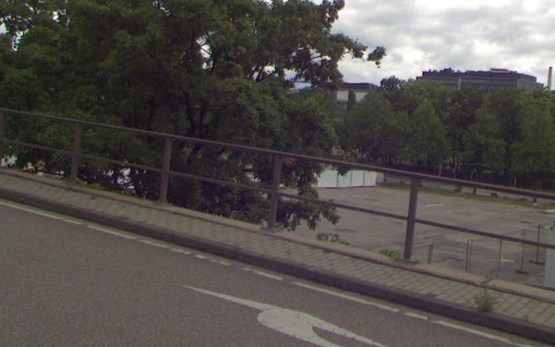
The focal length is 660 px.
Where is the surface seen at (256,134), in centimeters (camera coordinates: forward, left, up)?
(1108, 32, 62)

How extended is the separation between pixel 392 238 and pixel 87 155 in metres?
27.5

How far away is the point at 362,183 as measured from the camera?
7783 cm

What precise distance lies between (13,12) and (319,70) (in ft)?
23.5

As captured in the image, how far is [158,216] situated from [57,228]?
129 centimetres

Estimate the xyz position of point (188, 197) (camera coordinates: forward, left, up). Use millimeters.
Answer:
(13399, 1693, -442)

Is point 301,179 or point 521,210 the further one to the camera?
point 521,210

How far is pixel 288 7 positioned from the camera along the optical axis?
14195 millimetres

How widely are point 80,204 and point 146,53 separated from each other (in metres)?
3.05

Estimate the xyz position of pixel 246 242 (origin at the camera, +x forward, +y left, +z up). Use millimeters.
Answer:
(8318, 346, -807)

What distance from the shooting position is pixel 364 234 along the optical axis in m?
38.4

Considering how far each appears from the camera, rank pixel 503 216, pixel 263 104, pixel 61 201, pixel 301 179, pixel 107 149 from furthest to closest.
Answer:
1. pixel 503 216
2. pixel 301 179
3. pixel 107 149
4. pixel 263 104
5. pixel 61 201

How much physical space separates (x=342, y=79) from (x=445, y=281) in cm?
1258

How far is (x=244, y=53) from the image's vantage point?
11.8m

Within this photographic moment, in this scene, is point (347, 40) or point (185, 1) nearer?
point (185, 1)

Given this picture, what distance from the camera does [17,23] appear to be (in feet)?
57.5

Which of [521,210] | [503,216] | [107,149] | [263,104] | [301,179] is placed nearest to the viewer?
[263,104]

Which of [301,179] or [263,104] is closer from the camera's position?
[263,104]

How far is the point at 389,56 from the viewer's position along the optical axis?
15.2m

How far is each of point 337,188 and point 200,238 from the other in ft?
210

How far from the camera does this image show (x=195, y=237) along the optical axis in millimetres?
8381

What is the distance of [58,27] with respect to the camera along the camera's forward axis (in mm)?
15425

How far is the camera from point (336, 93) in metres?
17.2
